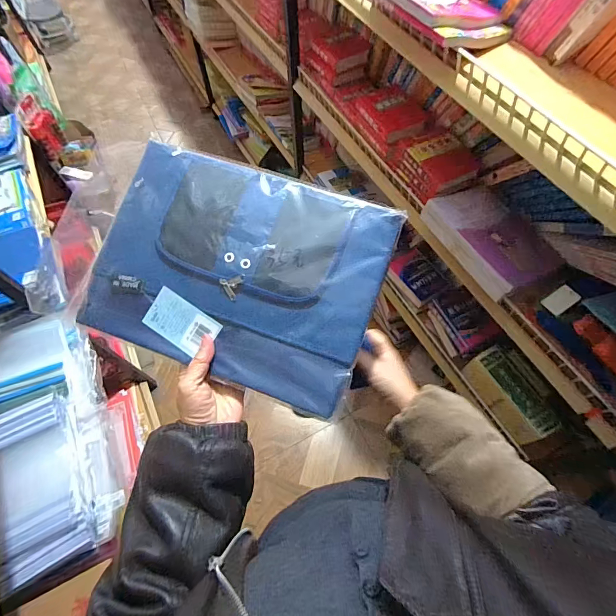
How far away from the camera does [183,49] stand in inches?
91.48

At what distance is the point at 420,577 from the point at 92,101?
283.0 cm

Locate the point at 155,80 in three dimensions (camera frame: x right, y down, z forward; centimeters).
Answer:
(-94.6, -141.2, 230.5)

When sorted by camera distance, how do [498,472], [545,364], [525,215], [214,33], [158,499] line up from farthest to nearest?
[214,33] > [525,215] > [545,364] > [498,472] > [158,499]

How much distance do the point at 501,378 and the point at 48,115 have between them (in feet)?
5.840

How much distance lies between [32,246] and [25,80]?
0.772m

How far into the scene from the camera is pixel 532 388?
826 millimetres

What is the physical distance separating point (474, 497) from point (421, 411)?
100 millimetres

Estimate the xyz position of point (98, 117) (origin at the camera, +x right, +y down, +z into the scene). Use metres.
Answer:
(-1.226, -1.114, 2.172)

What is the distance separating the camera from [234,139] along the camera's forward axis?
1.970 m

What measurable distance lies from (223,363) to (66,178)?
171.2 centimetres

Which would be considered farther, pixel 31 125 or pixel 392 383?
pixel 31 125

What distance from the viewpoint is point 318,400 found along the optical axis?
398 millimetres

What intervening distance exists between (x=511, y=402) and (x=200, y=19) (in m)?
1.893

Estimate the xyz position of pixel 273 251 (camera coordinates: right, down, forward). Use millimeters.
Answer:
(-39, -63, 413)

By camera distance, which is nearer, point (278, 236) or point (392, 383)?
point (278, 236)

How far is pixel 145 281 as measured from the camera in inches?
16.80

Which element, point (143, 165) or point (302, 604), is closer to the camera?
point (302, 604)

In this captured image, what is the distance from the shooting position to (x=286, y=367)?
0.410 meters

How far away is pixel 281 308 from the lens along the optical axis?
0.410 metres

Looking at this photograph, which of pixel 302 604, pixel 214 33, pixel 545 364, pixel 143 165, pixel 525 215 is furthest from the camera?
pixel 214 33

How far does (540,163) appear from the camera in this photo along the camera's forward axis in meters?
0.505

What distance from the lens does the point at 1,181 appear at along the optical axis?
1.116m
